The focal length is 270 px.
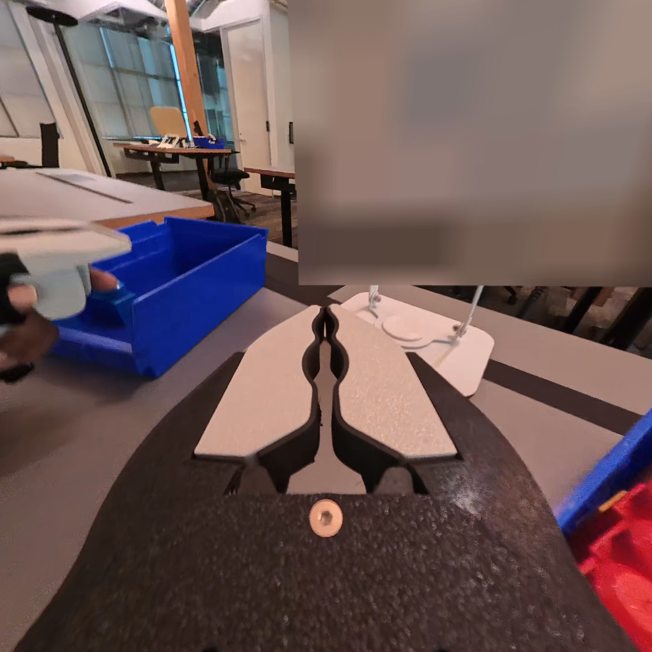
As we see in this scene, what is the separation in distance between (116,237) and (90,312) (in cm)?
28.5

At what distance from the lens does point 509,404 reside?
0.30 meters

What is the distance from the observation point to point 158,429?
69mm

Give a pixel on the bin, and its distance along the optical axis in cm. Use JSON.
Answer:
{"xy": [607, 469], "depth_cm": 13.3}

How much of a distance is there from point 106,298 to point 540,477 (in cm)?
52.0

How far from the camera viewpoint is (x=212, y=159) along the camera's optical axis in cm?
345.7

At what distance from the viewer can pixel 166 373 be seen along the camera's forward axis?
1.037ft

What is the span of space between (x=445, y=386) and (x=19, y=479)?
32.1 cm

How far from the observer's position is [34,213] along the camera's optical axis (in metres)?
0.63

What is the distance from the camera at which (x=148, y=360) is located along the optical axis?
0.934 ft

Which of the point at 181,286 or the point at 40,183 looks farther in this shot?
the point at 40,183

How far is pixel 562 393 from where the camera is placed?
1.033 feet

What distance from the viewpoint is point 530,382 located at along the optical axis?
1.079ft

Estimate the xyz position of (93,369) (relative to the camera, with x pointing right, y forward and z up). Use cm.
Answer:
(-26.7, 31.5, -5.1)

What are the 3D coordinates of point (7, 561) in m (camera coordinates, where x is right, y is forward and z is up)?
(-0.201, 0.173, -0.149)

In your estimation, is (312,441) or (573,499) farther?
(573,499)

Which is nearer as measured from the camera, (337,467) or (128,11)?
(337,467)

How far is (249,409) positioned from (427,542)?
1.95 inches
